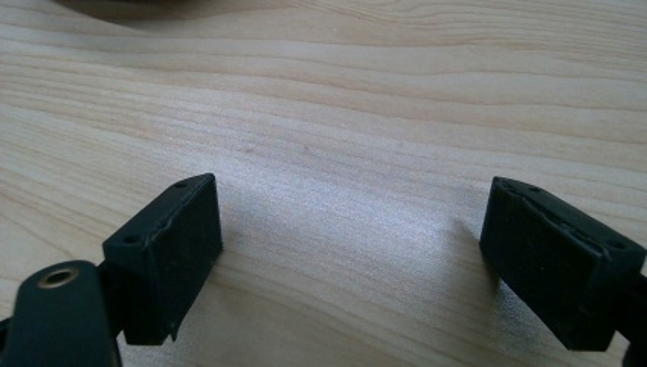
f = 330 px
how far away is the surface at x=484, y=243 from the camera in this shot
Around 99 millimeters
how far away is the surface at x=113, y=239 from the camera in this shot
Around 61 millimeters
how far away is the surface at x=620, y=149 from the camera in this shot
Around 117 millimeters
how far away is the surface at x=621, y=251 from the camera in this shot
Around 56 millimeters
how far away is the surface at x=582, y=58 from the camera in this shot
Around 138 millimeters
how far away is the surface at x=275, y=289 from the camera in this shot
Around 95 millimeters
